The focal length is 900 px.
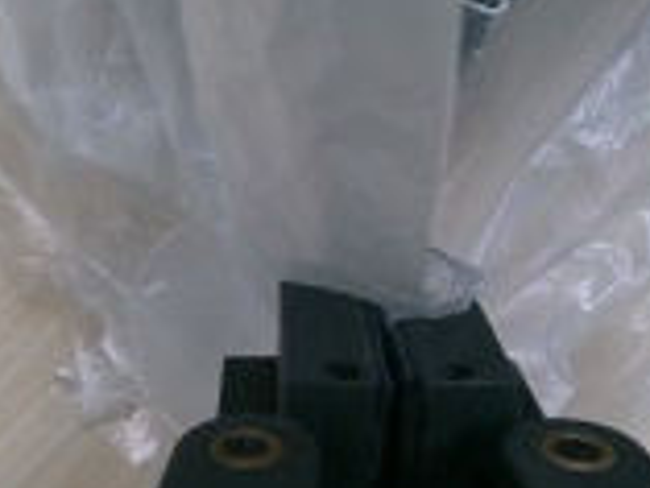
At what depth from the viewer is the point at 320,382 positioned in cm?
8.3

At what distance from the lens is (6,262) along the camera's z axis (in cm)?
13.5

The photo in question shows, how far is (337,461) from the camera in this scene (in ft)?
0.271

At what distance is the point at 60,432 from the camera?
12.8cm

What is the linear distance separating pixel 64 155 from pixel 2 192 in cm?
1.2

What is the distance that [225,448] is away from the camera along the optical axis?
76mm

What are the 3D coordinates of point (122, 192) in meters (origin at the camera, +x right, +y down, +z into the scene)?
(-0.029, -0.007, 0.130)

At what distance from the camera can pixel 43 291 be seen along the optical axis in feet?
0.433

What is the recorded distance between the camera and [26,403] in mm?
129

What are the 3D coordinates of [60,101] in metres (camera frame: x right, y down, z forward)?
(-0.039, -0.021, 0.132)

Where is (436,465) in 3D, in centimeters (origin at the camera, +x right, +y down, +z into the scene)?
(1.0, 2.0, 8.2)

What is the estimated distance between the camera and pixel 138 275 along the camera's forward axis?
0.127 metres

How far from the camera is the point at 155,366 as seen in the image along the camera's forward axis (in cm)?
12.1
